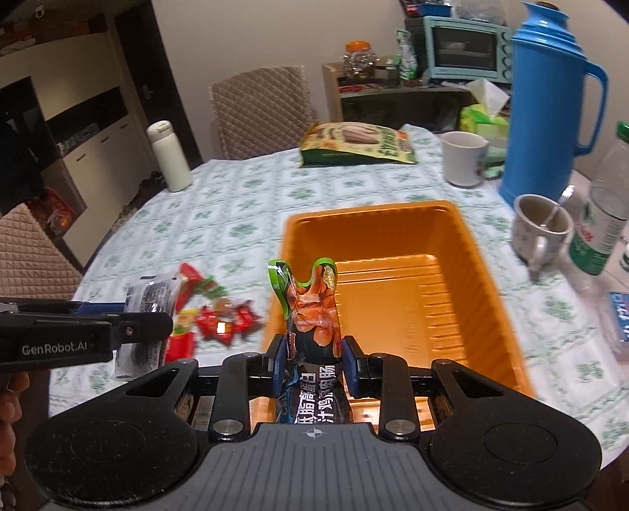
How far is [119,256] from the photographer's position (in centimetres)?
51.1

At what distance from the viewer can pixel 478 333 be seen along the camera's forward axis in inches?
9.40

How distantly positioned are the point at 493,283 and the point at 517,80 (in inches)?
12.82

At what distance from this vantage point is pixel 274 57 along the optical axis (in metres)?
1.12

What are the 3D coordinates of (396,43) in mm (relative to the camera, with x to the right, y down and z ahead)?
(396, -1099, 1052)

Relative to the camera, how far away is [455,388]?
0.225ft

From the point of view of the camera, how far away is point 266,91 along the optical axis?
106.9 cm

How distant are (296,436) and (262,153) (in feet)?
4.38

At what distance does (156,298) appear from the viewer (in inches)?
6.79

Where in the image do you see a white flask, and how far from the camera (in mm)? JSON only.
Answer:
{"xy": [169, 157], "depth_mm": 613}

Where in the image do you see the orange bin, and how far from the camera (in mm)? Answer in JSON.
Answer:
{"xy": [377, 212], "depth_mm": 342}

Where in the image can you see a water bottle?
[602, 212]

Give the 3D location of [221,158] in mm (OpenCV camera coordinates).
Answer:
(-508, -625, 1484)

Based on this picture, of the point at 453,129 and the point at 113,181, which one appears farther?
the point at 113,181

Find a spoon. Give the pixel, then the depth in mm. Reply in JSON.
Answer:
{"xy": [554, 211], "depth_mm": 293}

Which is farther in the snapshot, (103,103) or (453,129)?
(103,103)

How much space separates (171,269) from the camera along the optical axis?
0.44 metres

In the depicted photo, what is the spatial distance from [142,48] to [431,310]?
343.5 cm

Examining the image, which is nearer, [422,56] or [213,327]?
[213,327]

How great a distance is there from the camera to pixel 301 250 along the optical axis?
1.152ft

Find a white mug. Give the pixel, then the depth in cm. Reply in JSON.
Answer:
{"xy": [464, 161], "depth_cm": 42.6}

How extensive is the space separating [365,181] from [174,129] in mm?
2996

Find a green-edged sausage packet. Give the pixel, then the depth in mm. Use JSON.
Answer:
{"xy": [313, 307], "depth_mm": 136}
